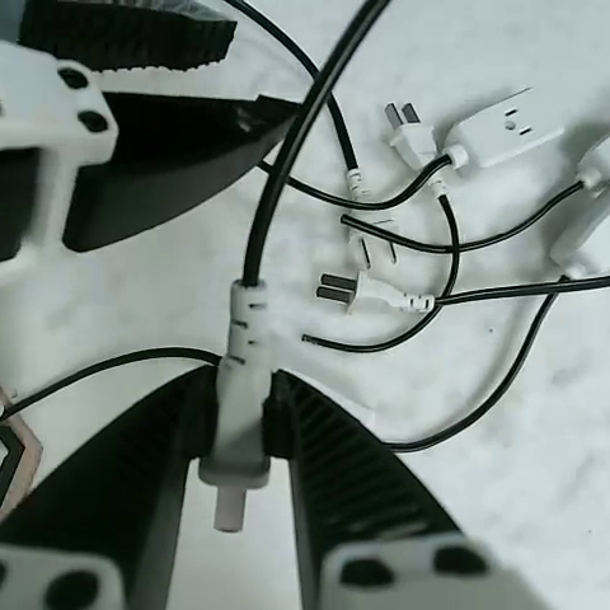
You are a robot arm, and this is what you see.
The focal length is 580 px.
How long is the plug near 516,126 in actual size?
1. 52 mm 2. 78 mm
1.

